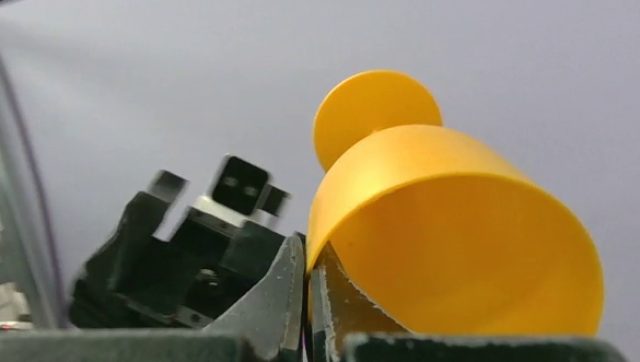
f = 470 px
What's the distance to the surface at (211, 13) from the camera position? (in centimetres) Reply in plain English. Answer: It's roughly 68.0 cm from the lens.
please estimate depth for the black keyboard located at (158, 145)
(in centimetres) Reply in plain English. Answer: I can't find the black keyboard in this picture.
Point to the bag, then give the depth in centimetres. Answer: No bag in view, so I can't say.
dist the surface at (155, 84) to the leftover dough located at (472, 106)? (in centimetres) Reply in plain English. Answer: No leftover dough in view, so I can't say.
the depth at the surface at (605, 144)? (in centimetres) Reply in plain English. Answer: The camera is 68.0 cm from the surface at (605, 144).
